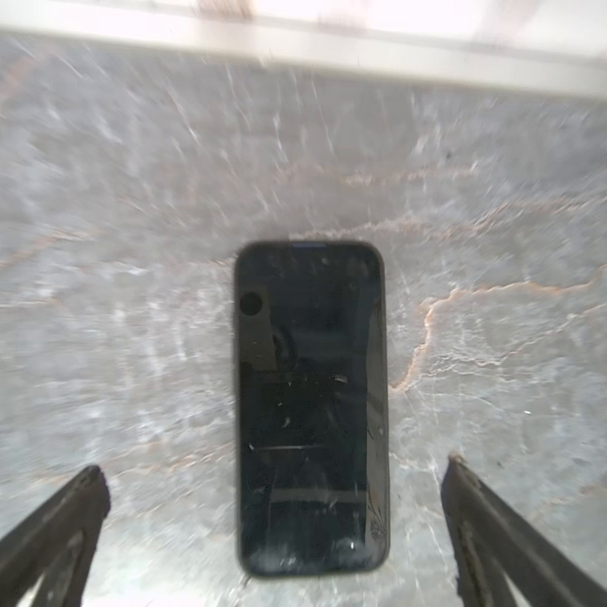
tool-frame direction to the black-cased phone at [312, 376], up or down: Down
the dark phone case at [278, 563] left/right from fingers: 0.4cm right
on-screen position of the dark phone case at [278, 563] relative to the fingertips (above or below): Below
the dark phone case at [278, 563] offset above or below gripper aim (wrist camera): 9.9cm down
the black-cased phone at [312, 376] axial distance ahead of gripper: 7.5cm
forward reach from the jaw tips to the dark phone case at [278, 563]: 3.2cm
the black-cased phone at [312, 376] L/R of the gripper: Right
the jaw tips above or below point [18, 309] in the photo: Below
